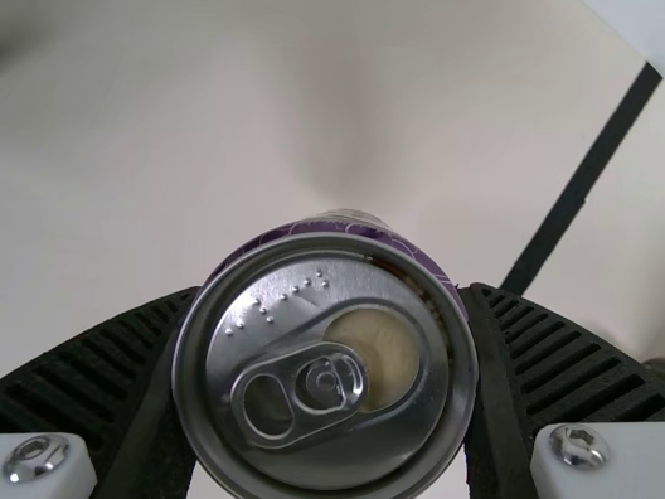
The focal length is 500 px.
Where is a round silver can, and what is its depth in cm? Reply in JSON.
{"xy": [326, 355], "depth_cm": 8.8}
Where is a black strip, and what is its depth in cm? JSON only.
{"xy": [569, 202], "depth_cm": 35.8}
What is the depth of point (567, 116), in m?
0.355
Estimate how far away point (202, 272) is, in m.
0.309
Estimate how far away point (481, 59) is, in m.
0.341
